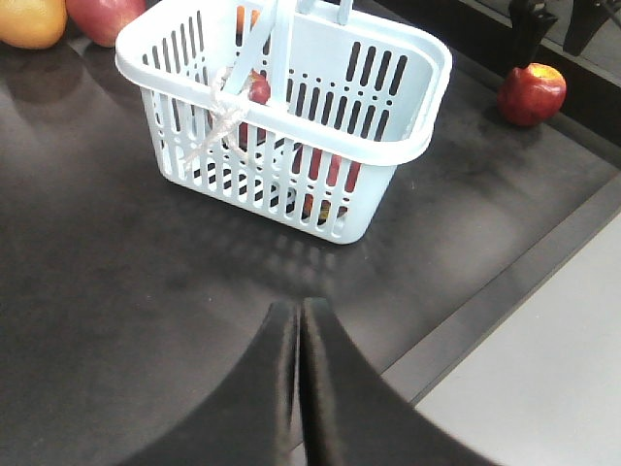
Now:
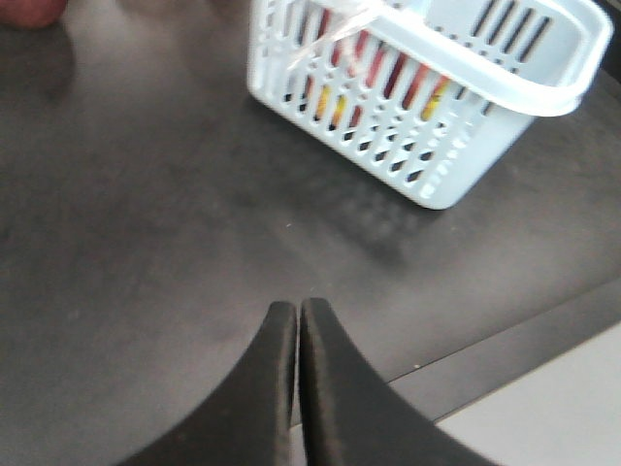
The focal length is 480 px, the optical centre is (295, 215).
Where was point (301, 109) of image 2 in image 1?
[211, 181]
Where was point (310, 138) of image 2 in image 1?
[226, 205]
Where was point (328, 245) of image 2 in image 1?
[259, 305]
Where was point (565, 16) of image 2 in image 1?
[415, 52]
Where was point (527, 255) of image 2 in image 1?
[435, 264]
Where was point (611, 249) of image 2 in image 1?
[507, 238]
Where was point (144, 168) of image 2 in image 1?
[76, 279]
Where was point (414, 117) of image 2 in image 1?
[305, 178]
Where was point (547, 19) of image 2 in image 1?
[404, 56]
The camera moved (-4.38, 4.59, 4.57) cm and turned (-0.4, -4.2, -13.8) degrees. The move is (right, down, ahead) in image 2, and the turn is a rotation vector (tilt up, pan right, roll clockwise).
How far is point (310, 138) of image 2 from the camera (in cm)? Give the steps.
Match in image 1: (226, 205)
Lens distortion: small
Corrected for the turn = (226, 205) rotated by (0.4, 4.2, 13.8) degrees = (266, 190)
Shift in y = 190 − 138 = 52 px
Pixels from centre = 190 − 215 = -25 px
Depth = (focal length × move down − pixels from centre × move ahead) / shift = (480 × 4.59 − (-25) × 4.57) / 52 = (2203.2 − (-114.25)) / 52 = 2317.45 / 52 = 44.6 cm
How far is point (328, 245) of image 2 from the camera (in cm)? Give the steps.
Match in image 1: (259, 305)
Lens distortion: small
Corrected for the turn = (259, 305) rotated by (0.4, 4.2, 13.8) degrees = (274, 294)
Shift in x = 274 − 328 = -54 px
Pixels from centre = 274 − 295 = -21 px
Depth = (focal length × move right − pixels from centre × move ahead) / shift = (480 × (-4.38) − (-21) × 4.57) / (-54) = (-2102.4 − (-95.97)) / (-54) = -2006.43 / (-54) = 37.2 cm
